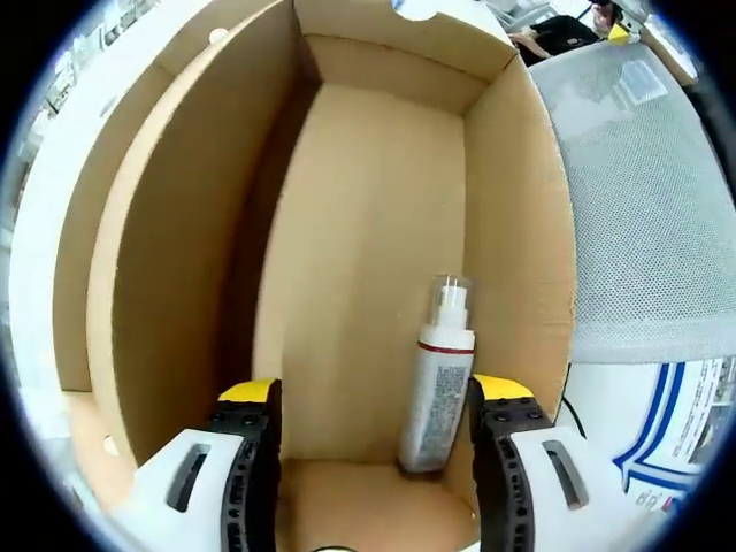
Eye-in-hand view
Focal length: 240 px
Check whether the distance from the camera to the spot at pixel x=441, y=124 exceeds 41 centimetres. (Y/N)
N

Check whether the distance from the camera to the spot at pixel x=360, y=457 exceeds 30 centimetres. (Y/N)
N

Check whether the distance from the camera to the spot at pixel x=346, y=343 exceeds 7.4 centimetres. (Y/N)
Y

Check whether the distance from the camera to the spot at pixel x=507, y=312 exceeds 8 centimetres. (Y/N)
Y

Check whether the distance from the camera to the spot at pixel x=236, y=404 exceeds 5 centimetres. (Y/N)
Y

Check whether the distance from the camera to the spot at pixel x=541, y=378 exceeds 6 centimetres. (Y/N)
Y

